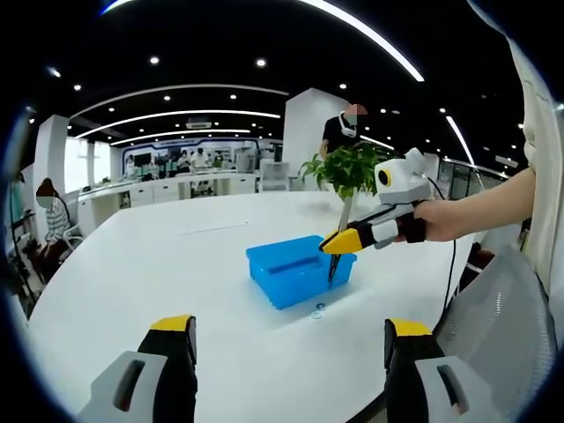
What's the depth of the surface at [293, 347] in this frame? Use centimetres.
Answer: 19.5 cm
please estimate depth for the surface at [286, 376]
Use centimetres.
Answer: 15.5 cm
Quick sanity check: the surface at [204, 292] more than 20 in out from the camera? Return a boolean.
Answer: False
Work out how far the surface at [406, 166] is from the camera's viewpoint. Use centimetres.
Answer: 20.9 cm
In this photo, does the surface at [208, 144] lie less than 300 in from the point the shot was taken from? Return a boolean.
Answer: True
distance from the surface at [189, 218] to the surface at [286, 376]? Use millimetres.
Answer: 653 mm
